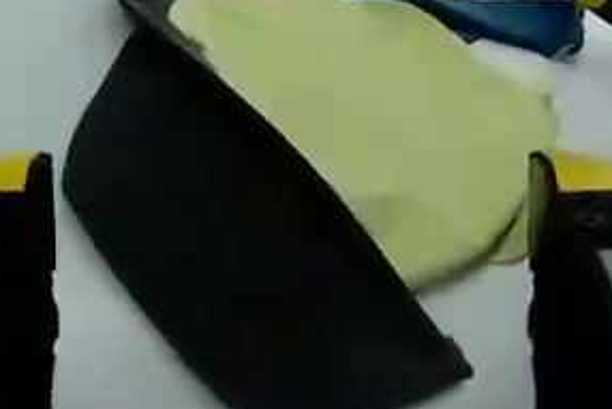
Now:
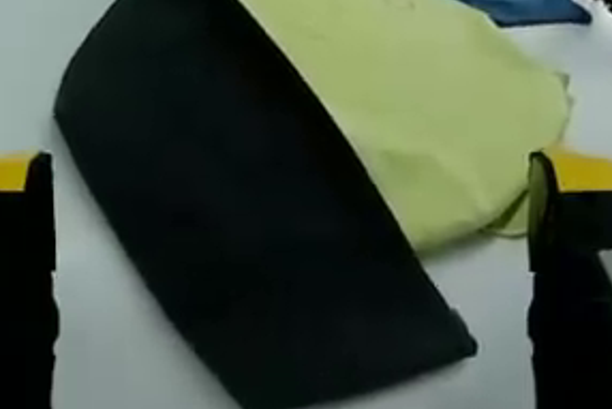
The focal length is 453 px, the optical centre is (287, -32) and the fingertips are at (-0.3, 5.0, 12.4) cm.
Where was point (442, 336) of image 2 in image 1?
[438, 362]
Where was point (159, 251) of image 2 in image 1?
[166, 298]
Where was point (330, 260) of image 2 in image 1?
[326, 301]
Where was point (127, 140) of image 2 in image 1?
[126, 201]
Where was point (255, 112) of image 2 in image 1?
[241, 170]
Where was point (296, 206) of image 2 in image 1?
[289, 254]
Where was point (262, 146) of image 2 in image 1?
[251, 201]
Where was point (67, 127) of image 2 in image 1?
[70, 189]
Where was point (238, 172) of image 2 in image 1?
[231, 226]
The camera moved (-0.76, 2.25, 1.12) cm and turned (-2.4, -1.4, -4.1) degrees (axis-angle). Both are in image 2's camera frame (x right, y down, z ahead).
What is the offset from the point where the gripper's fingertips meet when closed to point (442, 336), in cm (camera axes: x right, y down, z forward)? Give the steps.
In image 1: (438, 362)
Lens distortion: too large to triangulate
Estimated depth ≈ 12.5 cm
Right of the camera ≈ 6.1 cm
Down from the camera ≈ 14.4 cm
From the fingertips = (right, down, depth) - fingertips = (6.1, 14.4, 12.5) - (-0.3, 5.0, 12.4) = (6.4, 9.4, 0.1) cm
Between the fingers? no
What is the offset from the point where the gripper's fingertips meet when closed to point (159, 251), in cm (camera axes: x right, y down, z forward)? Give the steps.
In image 1: (166, 298)
Lens distortion: too large to triangulate
Estimated depth ≈ 13.4 cm
Right of the camera ≈ -4.6 cm
Down from the camera ≈ 10.1 cm
From the fingertips = (right, down, depth) - fingertips = (-4.6, 10.1, 13.4) - (-0.3, 5.0, 12.4) = (-4.3, 5.1, 1.0) cm
Between the fingers? no
